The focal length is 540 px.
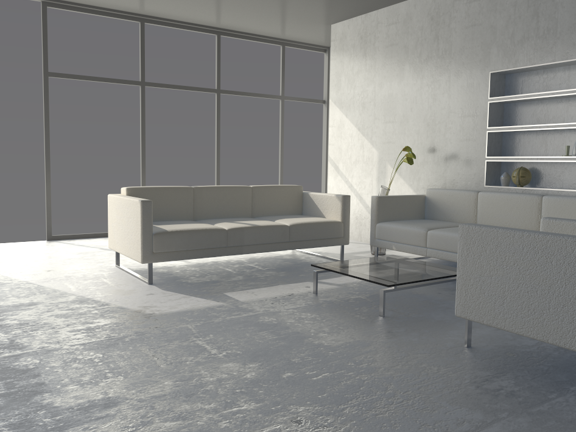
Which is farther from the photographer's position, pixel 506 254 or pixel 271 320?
pixel 271 320

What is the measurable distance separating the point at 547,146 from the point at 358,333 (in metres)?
2.71

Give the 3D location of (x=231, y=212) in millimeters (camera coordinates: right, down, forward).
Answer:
(-501, -32, 4759)

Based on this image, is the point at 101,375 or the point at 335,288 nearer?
the point at 101,375

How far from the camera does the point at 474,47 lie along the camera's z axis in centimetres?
472

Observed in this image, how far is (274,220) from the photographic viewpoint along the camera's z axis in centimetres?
462

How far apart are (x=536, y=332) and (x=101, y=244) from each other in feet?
14.8

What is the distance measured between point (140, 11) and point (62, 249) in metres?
2.73

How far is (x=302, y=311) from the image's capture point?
3.17 meters

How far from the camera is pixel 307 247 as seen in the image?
4525mm

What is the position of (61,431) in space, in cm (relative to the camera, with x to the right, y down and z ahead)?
(-71, 68, 172)

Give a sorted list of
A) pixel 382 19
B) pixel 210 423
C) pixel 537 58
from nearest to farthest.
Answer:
pixel 210 423 → pixel 537 58 → pixel 382 19

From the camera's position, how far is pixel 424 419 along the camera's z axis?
6.01 ft

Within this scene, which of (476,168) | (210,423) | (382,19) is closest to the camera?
(210,423)

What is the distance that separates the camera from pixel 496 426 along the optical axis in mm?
1791

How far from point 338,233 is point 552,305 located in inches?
104

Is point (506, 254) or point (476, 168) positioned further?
point (476, 168)

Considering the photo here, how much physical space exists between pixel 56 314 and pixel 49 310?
105 millimetres

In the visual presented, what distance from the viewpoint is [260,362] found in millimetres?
2341

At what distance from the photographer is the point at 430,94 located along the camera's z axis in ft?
16.9

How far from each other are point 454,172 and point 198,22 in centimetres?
350

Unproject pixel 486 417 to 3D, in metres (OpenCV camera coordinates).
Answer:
(0.68, 0.69, 1.85)

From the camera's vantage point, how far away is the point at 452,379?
218 centimetres
